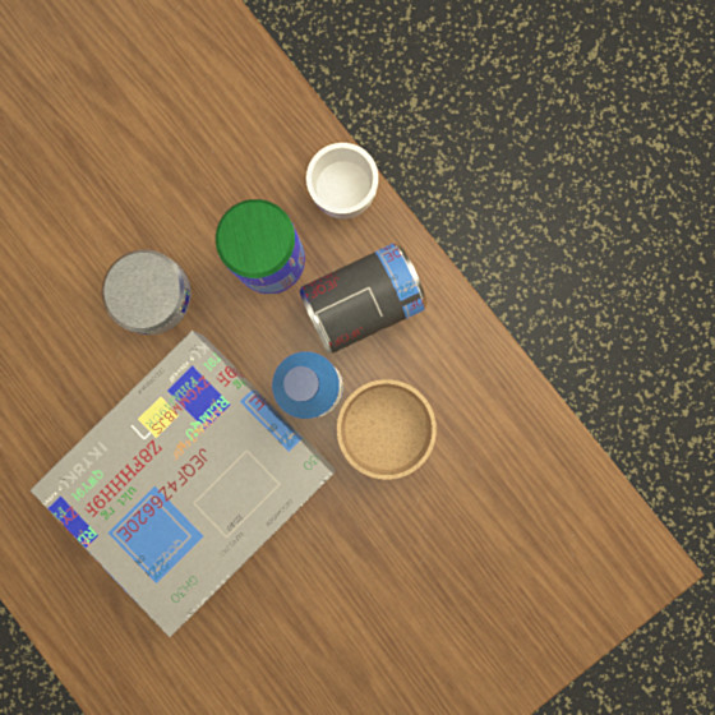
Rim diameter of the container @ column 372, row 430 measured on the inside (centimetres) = 9.0
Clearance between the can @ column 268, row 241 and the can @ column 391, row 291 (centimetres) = 1.3
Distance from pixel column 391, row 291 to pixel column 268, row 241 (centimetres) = 12.5
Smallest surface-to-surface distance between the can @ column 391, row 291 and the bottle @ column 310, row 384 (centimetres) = 0.8
